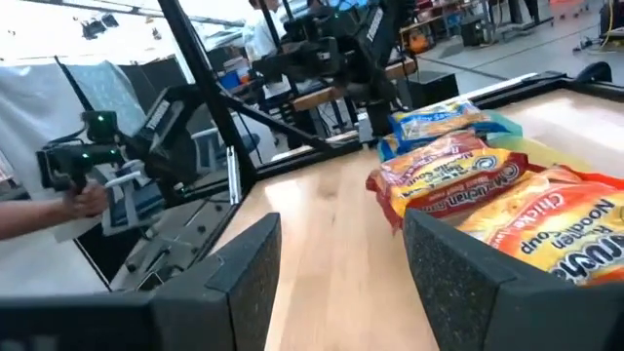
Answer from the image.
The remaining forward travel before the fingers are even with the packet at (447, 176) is 17.6 centimeters.
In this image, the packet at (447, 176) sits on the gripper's right.
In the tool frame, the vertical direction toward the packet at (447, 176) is down.
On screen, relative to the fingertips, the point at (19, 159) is higher.
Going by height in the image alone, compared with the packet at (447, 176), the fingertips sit lower.
